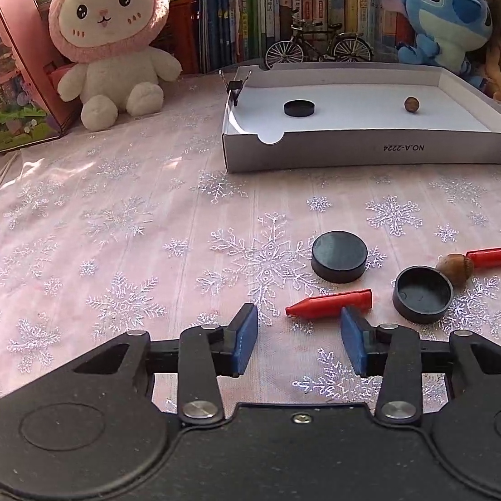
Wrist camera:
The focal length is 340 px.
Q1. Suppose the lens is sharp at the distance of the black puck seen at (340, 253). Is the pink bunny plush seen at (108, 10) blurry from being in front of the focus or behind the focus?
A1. behind the focus

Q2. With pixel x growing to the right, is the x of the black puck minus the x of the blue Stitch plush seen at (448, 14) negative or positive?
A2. negative

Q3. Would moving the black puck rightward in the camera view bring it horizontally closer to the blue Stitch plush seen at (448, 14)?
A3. yes

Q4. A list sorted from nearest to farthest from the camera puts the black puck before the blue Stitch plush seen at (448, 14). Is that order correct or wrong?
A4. correct

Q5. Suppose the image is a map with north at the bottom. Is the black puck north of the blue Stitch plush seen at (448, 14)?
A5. yes

